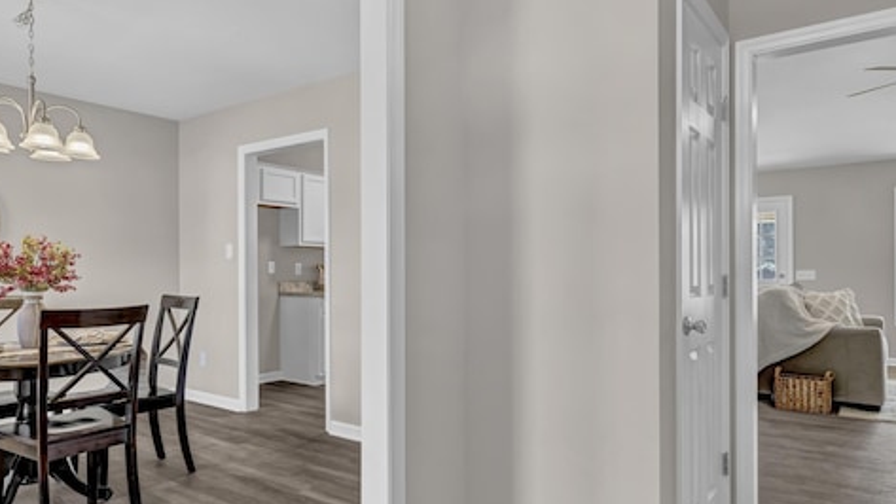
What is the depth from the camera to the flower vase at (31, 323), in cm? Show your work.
Opposite edges: (32, 291), (24, 348)
Real size across the view ~ 29.4 cm
Apparent size = sqrt((32 - 24)**2 + (348 - 291)**2) = 58 px
Focal length ~ 580 px
Distance = focal length * real size / apparent size = 580 * 29.4 / 58 = 294.0 cm
